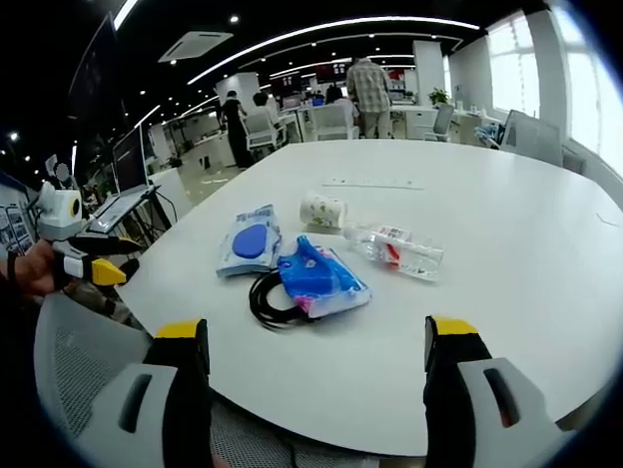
From where the picture was taken, the spot at (458, 153) is about 28 inches away.
The Euclidean distance from the spot at (457, 206) to the spot at (371, 312) measures 14 inches.
The spot at (199, 116) has a depth from the camera of 189 inches.
In camera coordinates, the spot at (170, 213) has a depth of 68 inches.
Of the two, the spot at (371, 312) and the spot at (175, 283), the farther is the spot at (175, 283).
